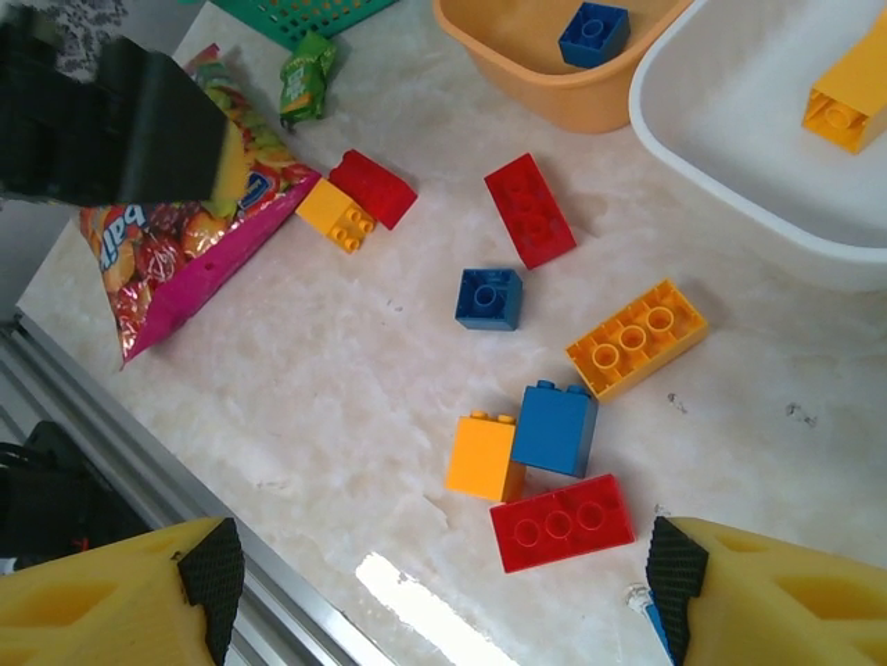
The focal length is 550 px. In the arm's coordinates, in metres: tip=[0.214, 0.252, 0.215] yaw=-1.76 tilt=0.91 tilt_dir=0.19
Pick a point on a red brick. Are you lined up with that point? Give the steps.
Red brick: at (561, 522)
Spot straight below the gripper: (615, 546)
Gap right in the image: about -0.025 m
Gap up in the image: about 0.012 m
Image right, in the arm's axes = (cos(yaw), sin(yaw)) = (cos(-1.76), sin(-1.76)) = (-0.188, -0.982)
Image up, in the arm's axes = (-sin(yaw), cos(yaw)) = (0.982, -0.188)
Move = gap right * image right + gap up * image up = -0.025 * (-0.188, -0.982) + 0.012 * (0.982, -0.188) = (0.016, 0.022) m
Target = tip + move = (0.214, 0.252) + (0.016, 0.022) = (0.230, 0.274) m
Length of the move = sqrt(0.016^2 + 0.022^2) = 0.027 m
Lined up (within 0.02 m)? 0.027 >= 0.02, so no
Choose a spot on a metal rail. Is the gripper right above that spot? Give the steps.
Metal rail: at (178, 482)
Spot straight below the gripper: (615, 546)
Gap right in the image: about -0.321 m
Gap up in the image: about 0.049 m
Image right, in the arm's axes = (cos(yaw), sin(yaw)) = (cos(-1.76), sin(-1.76)) = (-0.188, -0.982)
Image up, in the arm's axes = (-sin(yaw), cos(yaw)) = (0.982, -0.188)
Move = gap right * image right + gap up * image up = -0.321 * (-0.188, -0.982) + 0.049 * (0.982, -0.188) = (0.108, 0.306) m
Target = tip + move = (0.214, 0.252) + (0.108, 0.306) = (0.322, 0.558) m
Length of the move = sqrt(0.108^2 + 0.306^2) = 0.324 m
Lined up (within 0.02 m)? 0.324 >= 0.02, so no
